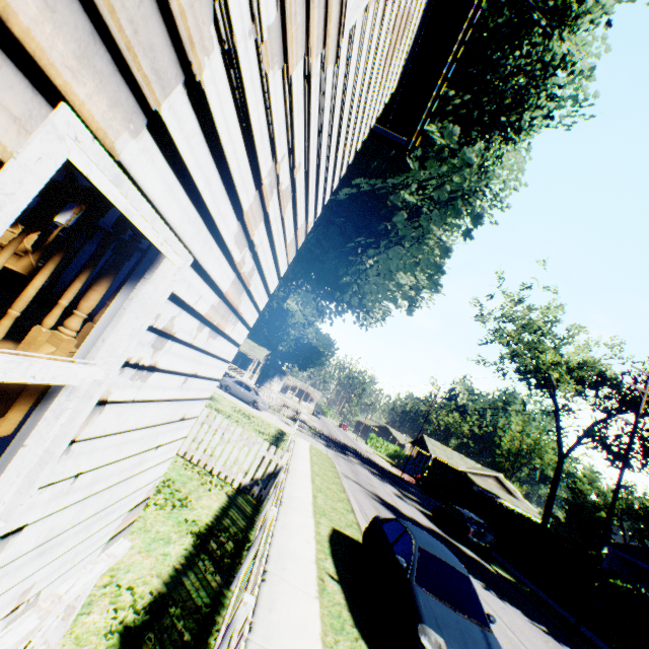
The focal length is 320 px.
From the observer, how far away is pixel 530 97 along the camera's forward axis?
12234 mm

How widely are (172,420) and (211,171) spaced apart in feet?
7.38

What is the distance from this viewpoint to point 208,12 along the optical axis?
1174mm

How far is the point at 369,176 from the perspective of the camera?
12.2m

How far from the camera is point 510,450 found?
78062mm

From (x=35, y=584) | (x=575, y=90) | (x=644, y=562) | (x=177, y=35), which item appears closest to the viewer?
(x=177, y=35)

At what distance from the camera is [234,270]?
257 centimetres

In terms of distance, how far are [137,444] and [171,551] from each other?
408cm

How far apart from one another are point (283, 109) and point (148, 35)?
1143 millimetres

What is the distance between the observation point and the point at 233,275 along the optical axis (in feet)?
8.54

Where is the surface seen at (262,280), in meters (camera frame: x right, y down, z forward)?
(-0.65, -0.46, 3.38)

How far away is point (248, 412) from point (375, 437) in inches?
2035

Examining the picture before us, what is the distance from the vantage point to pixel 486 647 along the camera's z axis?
5.34 metres

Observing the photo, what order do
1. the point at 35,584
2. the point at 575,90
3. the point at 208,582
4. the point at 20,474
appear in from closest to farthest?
the point at 20,474, the point at 35,584, the point at 208,582, the point at 575,90

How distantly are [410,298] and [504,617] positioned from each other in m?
11.0

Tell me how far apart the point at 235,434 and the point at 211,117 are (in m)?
9.21

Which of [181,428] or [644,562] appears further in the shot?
[644,562]

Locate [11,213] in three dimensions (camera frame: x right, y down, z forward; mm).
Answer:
(-864, -307, 896)

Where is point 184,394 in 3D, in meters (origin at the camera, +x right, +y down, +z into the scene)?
(-1.26, 0.63, 2.90)

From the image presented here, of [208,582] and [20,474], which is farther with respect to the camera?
[208,582]

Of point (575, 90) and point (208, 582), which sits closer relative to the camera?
point (208, 582)

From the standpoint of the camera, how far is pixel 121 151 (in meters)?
1.12

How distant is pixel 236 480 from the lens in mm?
9180
